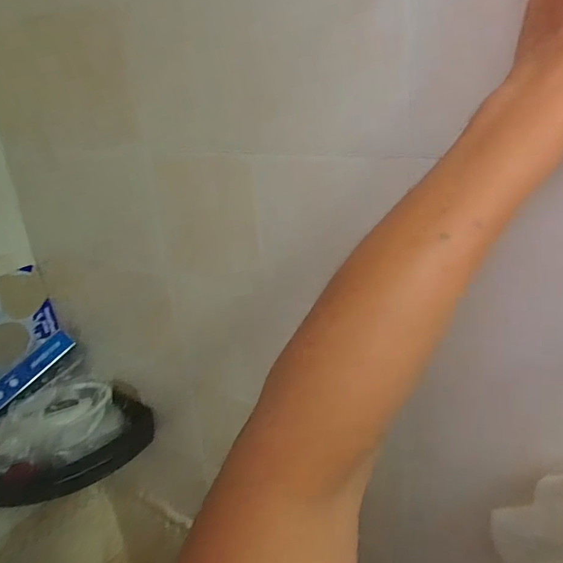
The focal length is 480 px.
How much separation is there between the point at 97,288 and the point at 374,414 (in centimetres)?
60.4

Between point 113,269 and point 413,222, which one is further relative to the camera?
point 113,269

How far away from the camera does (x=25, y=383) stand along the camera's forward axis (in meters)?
0.666

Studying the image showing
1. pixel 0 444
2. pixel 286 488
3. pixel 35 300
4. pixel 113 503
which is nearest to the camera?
pixel 286 488

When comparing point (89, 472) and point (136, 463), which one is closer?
point (89, 472)

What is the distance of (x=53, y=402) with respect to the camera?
67.3 centimetres

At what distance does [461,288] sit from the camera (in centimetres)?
22.8

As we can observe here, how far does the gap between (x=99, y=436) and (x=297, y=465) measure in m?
0.531

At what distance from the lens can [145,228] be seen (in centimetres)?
60.7

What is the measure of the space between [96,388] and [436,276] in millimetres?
602

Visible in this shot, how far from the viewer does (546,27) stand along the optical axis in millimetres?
244

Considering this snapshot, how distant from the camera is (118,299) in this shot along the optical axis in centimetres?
71.1

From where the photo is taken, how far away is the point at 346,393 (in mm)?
205

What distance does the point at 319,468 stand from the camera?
20.3cm

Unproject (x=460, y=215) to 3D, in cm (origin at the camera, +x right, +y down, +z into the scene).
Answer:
(8.5, -3.1, 22.3)

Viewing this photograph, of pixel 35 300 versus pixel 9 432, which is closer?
pixel 9 432

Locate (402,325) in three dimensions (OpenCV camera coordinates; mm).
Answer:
(54, 20, 214)

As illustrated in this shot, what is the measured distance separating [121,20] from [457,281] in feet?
1.373

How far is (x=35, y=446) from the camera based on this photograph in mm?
636

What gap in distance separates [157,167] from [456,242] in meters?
0.411

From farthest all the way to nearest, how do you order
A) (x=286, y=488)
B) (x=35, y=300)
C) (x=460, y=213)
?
(x=35, y=300), (x=460, y=213), (x=286, y=488)

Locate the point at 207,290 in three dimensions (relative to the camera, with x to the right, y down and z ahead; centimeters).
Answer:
(-9.2, 1.1, 59.5)

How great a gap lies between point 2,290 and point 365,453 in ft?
2.042
